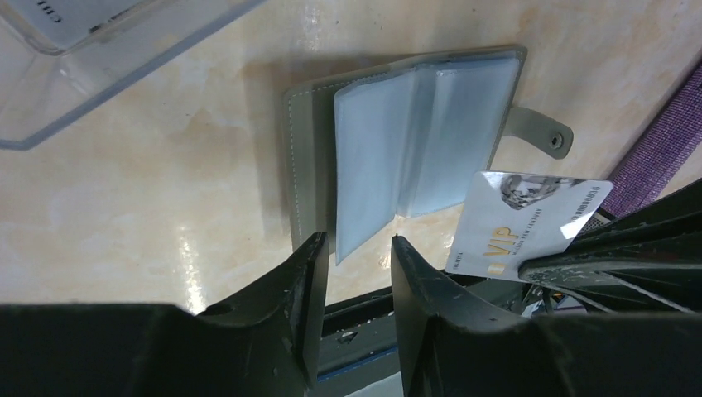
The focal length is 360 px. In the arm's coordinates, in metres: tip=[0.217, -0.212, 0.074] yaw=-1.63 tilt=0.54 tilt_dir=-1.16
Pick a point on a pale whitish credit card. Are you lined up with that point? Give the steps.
Pale whitish credit card: pixel (527, 211)
Going straight down, the gripper lands at: (321, 197)
Error right in the image ≈ 0.081 m
Error up in the image ≈ 0.000 m
Image right, in the arm's axes = (cos(yaw), sin(yaw)) = (cos(-1.63), sin(-1.63)) = (-0.059, -0.998)
Image up, in the arm's axes = (-sin(yaw), cos(yaw)) = (0.998, -0.059)
Move = error right × image right + error up × image up = 0.081 × (-0.059, -0.998) + 0.000 × (0.998, -0.059) = (-0.005, -0.081) m
New position = tip + move = (0.217, -0.212) + (-0.005, -0.081) = (0.212, -0.293) m
Distance to move = √((-0.005)² + (-0.081)²) = 0.081 m
Lined up (within 0.02 m)? 0.081 ≥ 0.02, so no
